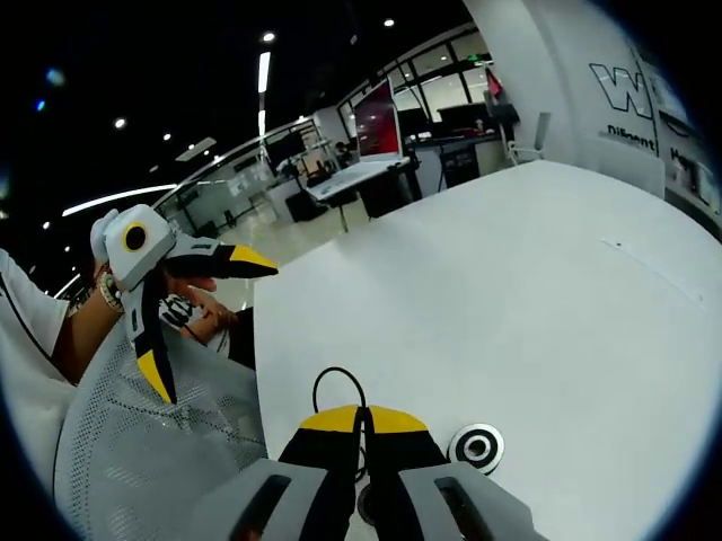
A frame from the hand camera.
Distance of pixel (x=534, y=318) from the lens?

213 mm

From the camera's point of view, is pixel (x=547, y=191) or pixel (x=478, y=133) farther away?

Pixel (x=478, y=133)

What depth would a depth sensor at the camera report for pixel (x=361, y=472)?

152 mm

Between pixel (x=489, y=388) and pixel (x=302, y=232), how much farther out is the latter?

2912 mm

